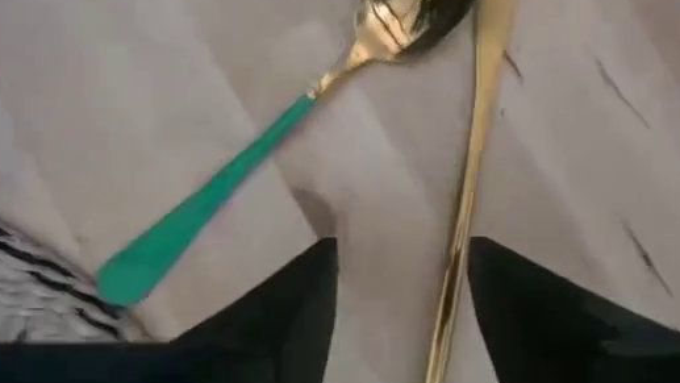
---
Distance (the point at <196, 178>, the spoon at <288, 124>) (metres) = 0.043
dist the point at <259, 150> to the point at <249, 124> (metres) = 0.012
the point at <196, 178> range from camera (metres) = 0.173
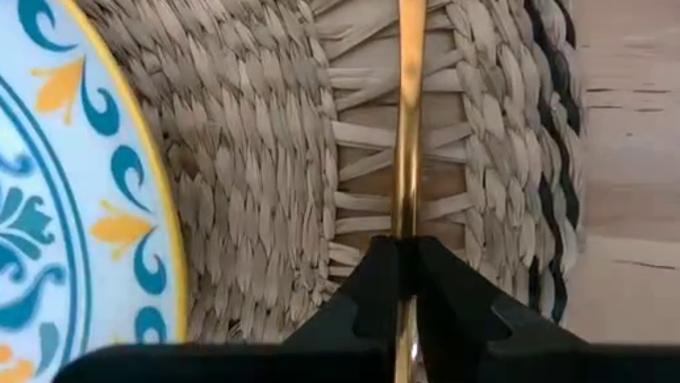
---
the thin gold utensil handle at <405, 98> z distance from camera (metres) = 0.105
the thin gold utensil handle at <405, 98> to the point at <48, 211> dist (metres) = 0.094
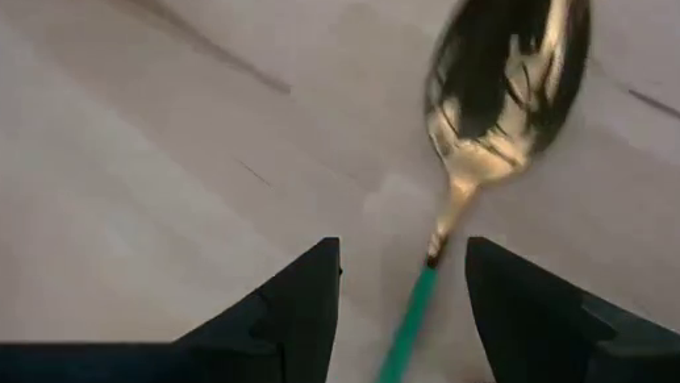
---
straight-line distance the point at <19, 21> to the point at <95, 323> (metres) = 0.152
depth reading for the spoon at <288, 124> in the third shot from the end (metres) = 0.169
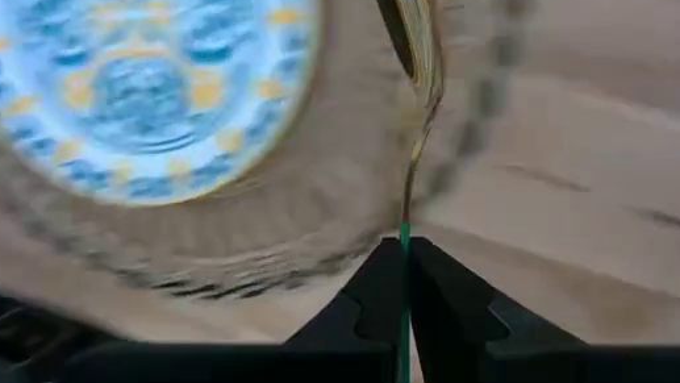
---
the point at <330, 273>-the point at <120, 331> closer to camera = point at <330, 273>
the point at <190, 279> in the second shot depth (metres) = 0.119
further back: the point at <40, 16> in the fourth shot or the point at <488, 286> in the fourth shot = point at <40, 16> in the fourth shot
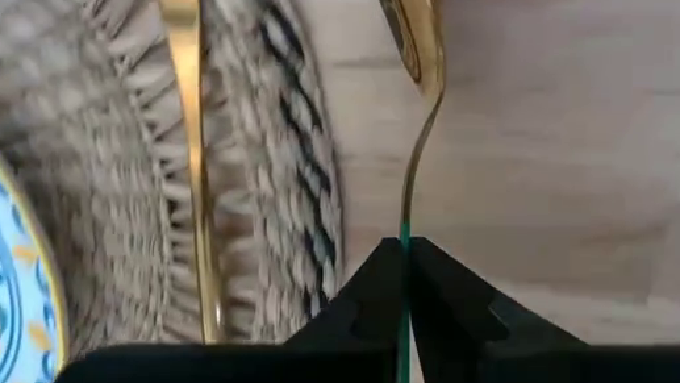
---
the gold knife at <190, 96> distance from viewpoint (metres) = 0.140
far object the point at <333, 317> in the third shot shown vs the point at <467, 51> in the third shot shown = point at <467, 51> in the third shot shown
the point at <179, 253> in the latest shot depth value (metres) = 0.161
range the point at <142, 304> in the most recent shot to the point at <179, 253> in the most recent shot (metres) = 0.030
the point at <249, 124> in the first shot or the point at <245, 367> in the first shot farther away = point at <249, 124> in the first shot
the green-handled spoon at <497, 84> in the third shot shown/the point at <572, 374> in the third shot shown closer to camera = point at <572, 374> in the third shot shown
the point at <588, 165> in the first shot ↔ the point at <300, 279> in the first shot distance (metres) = 0.130
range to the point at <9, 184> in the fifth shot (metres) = 0.146
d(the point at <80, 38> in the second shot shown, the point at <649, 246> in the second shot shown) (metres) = 0.145
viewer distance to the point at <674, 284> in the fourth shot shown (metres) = 0.214
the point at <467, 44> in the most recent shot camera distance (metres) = 0.117
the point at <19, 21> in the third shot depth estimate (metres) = 0.212
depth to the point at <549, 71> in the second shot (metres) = 0.101
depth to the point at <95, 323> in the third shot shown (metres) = 0.175
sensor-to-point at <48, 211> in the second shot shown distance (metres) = 0.110
